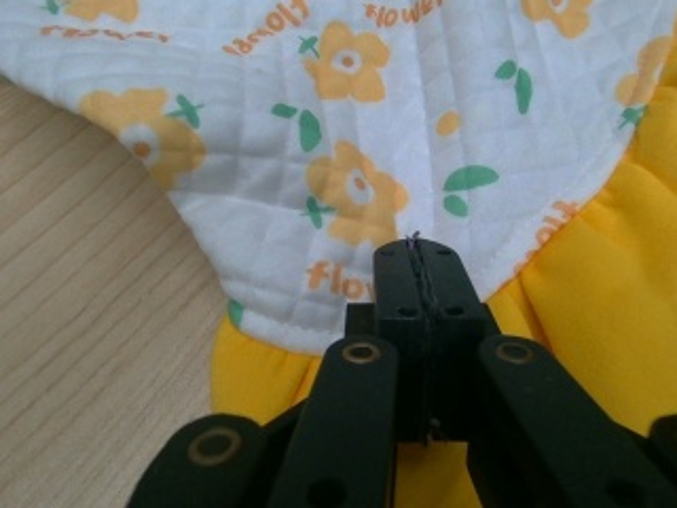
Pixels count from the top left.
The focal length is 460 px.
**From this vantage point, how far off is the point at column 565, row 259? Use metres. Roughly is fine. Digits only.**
0.10

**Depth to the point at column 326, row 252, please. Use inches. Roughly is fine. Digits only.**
4

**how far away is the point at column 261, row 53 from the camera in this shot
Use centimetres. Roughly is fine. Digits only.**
12

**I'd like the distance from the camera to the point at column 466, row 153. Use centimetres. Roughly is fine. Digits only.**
11

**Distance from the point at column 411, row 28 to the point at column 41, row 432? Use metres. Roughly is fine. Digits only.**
0.14

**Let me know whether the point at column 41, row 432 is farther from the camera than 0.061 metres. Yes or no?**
yes

